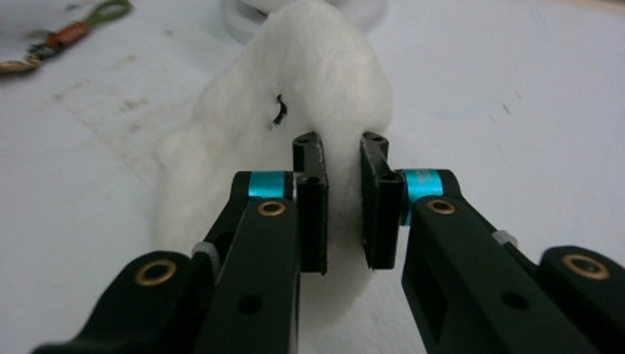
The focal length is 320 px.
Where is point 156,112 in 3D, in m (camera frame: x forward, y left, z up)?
(0.243, 0.118, 0.048)

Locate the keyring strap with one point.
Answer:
[67,34]

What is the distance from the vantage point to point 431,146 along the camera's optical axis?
19.5cm

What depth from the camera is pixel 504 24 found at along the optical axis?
27.3cm

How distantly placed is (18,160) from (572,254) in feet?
0.999

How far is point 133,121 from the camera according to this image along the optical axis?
23.9 centimetres

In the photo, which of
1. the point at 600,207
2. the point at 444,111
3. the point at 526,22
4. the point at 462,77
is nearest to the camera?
the point at 600,207

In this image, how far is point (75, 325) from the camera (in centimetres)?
14.8

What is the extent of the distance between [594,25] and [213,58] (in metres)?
0.319

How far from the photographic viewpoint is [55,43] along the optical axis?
31.0 centimetres

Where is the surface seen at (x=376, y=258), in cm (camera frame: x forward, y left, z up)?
(9.4, -1.9, -2.4)

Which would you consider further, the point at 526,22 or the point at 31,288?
the point at 526,22

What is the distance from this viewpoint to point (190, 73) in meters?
0.272

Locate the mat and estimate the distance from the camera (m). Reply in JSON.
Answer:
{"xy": [516, 95], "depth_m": 0.217}

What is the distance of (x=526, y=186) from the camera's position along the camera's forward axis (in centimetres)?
17.1

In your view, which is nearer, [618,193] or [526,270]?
[526,270]

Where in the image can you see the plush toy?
[295, 111]

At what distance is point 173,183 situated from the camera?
0.628 feet

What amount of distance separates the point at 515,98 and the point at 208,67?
0.238 metres

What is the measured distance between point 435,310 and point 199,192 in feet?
0.481
